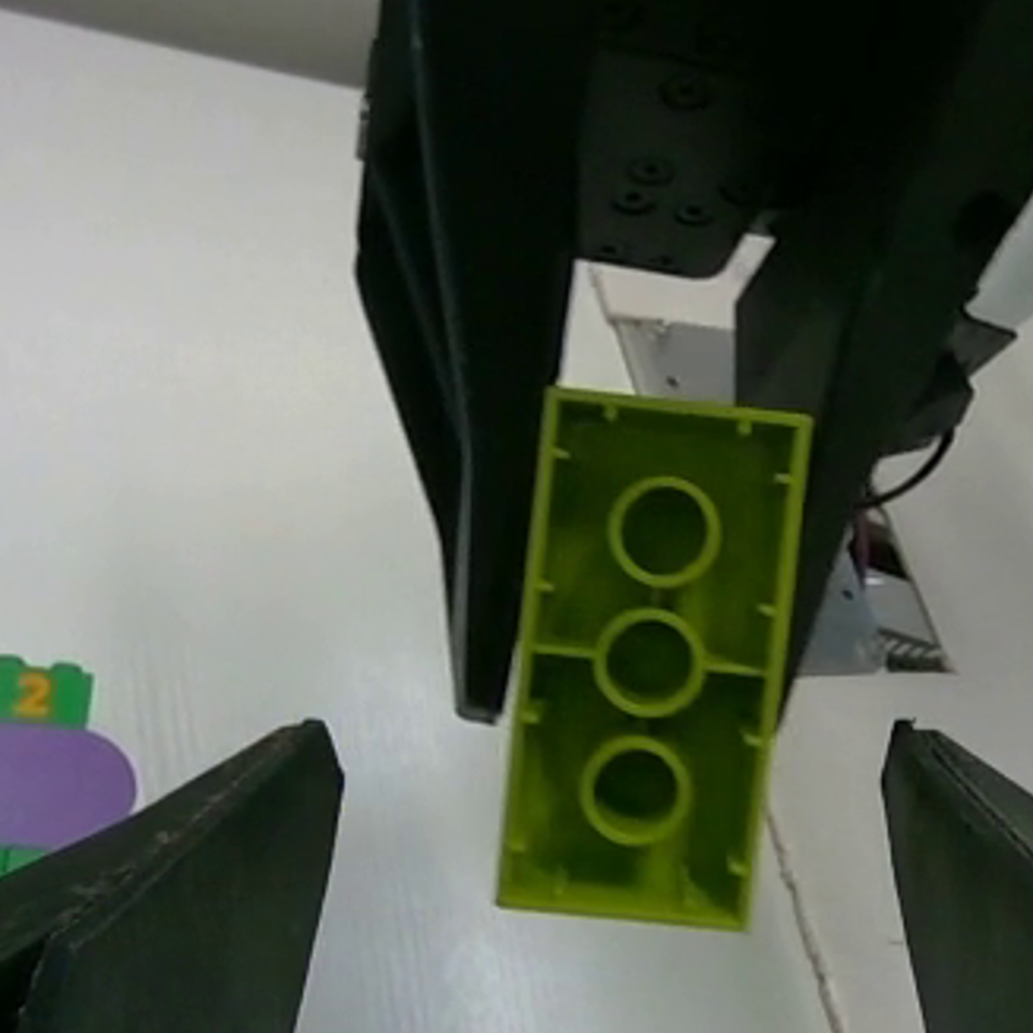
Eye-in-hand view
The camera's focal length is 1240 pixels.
<question>Is the green brick at pixel column 668, row 507's width bigger than 8 cm?</question>
<answer>No.</answer>
<question>How far is the green brick at pixel column 668, row 507 from me, looking through this camera?</question>
<answer>15.1 cm.</answer>
<question>Guess the length of the green brick at pixel column 668, row 507.</question>
<answer>6.4 cm.</answer>
